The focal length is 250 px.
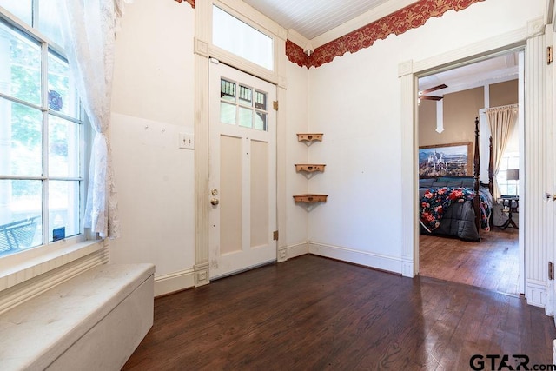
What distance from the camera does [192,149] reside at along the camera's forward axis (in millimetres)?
2221

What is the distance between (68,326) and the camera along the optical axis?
0.91 meters

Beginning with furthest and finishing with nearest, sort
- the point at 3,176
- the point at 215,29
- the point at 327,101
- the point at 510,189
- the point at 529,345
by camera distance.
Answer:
the point at 510,189, the point at 327,101, the point at 215,29, the point at 529,345, the point at 3,176

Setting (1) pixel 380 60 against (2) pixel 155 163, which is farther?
(1) pixel 380 60

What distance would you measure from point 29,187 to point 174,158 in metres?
0.99

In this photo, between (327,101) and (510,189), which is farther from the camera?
(510,189)

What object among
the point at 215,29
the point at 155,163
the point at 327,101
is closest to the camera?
the point at 155,163

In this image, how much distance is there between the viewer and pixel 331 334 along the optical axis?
151 cm

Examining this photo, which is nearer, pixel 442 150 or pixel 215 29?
pixel 215 29

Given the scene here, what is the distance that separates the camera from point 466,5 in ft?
7.14

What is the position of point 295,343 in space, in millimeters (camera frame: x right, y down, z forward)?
(103, 917, 1432)

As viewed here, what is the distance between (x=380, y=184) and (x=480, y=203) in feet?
9.43

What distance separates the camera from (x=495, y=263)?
2830 mm

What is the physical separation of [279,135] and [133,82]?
1.57 m

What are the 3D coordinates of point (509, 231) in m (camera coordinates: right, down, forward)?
(4.35, 0.87, 4.64)

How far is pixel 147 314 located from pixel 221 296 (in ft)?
2.09

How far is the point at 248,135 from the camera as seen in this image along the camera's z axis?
8.77 feet

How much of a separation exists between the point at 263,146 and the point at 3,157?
6.75 ft

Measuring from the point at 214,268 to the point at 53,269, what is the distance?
1293 millimetres

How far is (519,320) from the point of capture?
5.41 feet

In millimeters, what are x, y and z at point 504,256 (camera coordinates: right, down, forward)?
(2853, 898, 3111)

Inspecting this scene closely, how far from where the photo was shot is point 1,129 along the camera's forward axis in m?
1.09

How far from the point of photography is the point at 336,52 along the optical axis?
3.08m
